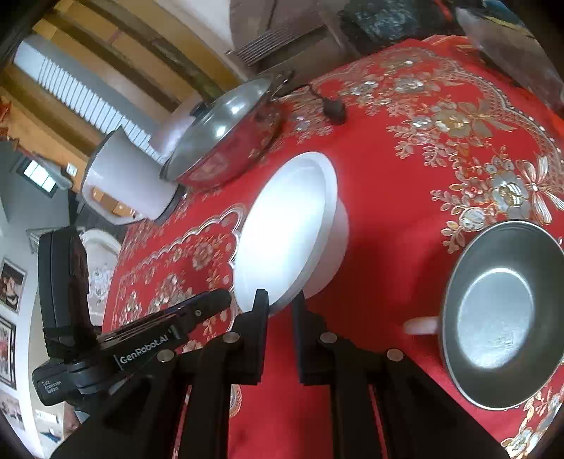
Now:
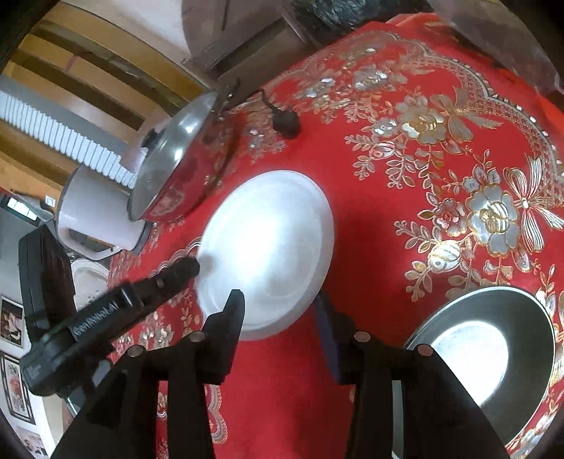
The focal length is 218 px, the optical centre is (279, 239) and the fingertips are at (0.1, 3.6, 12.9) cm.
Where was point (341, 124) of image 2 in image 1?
[383, 117]
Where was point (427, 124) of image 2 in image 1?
[456, 123]
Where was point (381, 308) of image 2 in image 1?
[422, 259]
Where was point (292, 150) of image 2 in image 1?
[337, 135]
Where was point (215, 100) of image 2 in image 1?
[269, 84]
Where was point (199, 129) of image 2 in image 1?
[249, 108]
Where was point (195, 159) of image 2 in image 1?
[244, 133]
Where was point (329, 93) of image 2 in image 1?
[372, 93]
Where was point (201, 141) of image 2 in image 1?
[253, 118]
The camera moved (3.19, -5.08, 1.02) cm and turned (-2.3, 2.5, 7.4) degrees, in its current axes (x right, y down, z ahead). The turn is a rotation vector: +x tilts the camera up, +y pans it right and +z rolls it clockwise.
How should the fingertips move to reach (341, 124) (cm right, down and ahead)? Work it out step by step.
In image 1: (383, 117)
Lens distortion: too large to triangulate
Depth by eye ≈ 20.4 cm
Right of the camera ≈ 6.6 cm
Down from the camera ≈ -12.4 cm
From the fingertips = (right, down, depth) - fingertips = (6.6, -12.4, 20.4) - (0.1, 3.6, 12.9) = (6.5, -16.0, 7.5) cm
Between the fingers? no
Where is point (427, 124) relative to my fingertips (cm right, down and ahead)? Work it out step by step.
In image 1: (456, 123)
Lens distortion: too large to triangulate
Depth by eye ≈ 14.3 cm
Right of the camera ≈ 13.4 cm
Down from the camera ≈ -10.4 cm
From the fingertips = (right, down, depth) - fingertips = (13.4, -10.4, 14.3) - (0.1, 3.6, 12.9) = (13.3, -14.0, 1.4) cm
Between the fingers? no
